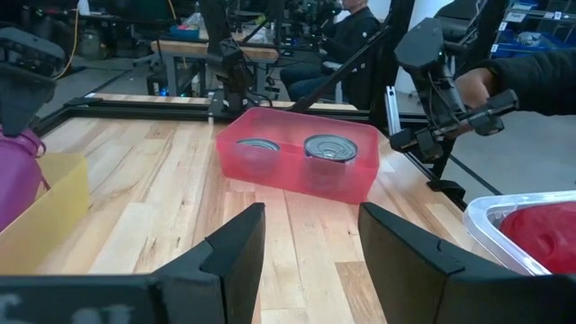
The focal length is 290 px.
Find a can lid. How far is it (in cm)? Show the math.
Location: (327, 147)
Endpoints: (304, 142), (357, 152)
Span in pixels = √((357 − 304)² + (152 − 142)²) = 54 px
Actual span ≈ 8.5 cm
Depth = focal length × actual span / span in pixels = 290 × 8.5 / 54 = 45.6 cm
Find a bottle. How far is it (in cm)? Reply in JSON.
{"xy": [22, 148], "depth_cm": 31.5}
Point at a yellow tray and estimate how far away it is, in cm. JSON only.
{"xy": [39, 230], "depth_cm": 29.5}
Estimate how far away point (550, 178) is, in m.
2.461
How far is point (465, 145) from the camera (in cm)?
295.8
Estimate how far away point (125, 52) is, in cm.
438.9
